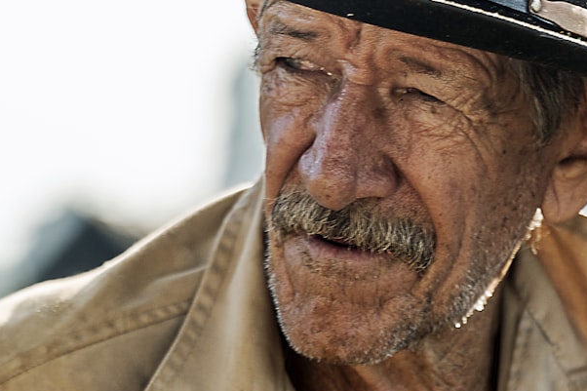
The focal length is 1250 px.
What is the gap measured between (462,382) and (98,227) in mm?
3851

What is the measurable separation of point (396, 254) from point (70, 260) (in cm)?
404

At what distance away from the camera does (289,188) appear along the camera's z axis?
2516 mm

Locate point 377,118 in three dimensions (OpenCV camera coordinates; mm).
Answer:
(168, -153, 2487)

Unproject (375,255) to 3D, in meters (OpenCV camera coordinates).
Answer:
(0.16, 0.12, 2.49)

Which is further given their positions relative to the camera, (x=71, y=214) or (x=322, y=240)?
(x=71, y=214)

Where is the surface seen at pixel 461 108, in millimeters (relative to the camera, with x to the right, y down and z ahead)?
(341, -176, 2531)

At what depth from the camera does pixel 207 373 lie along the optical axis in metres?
2.64

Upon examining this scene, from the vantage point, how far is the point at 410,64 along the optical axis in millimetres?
2462

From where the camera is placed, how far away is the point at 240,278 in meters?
2.73

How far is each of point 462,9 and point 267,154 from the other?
1.91 feet

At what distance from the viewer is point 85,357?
8.62 ft

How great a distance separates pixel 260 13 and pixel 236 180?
18.7 feet

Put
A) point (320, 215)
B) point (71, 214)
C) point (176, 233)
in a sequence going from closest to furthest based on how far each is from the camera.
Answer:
point (320, 215) < point (176, 233) < point (71, 214)

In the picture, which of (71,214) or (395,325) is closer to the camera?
(395,325)

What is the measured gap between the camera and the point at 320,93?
2.51 meters

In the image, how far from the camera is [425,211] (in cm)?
255

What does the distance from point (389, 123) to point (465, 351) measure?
69 cm

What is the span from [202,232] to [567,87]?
35.6 inches

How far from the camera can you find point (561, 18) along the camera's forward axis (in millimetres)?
2392

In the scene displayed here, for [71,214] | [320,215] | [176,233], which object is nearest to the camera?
[320,215]

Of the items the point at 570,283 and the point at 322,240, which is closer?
the point at 322,240

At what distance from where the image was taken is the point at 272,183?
2.54m
